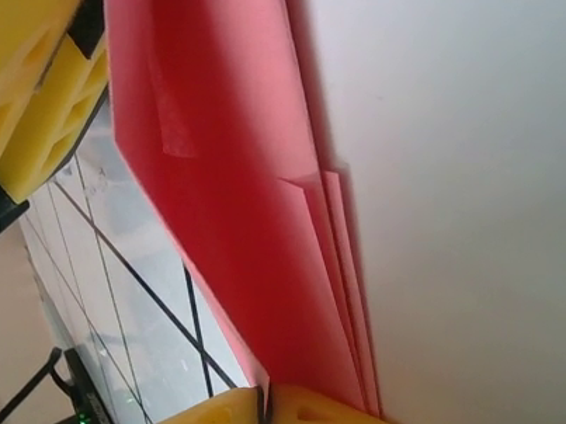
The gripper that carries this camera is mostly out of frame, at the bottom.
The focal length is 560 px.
<question>How far do the arm's fingertips sit from the pink paper sheet seen at (212, 124)? A rough figure will do. Reply in plain English.</question>
<answer>About 5 cm straight-line.</answer>
